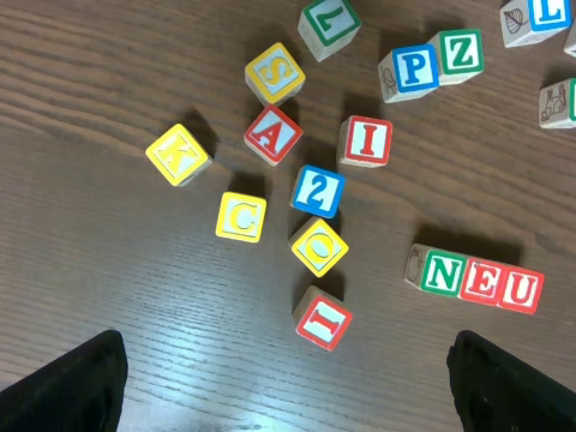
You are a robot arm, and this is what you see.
Aligning the fingers with the blue-lettered cube @ (408, 71), as seen in the wrist camera, takes a vertical move of 0.045 m up.
The straight-line distance between the gripper tips and the yellow block @ (243, 208) is 0.169 m.
In the pointing direction, the distance still to close between the jaws and the blue-lettered cube @ (408, 71) is 0.207 m.
To reach the blue-lettered cube @ (408, 71), the hand has to go right.
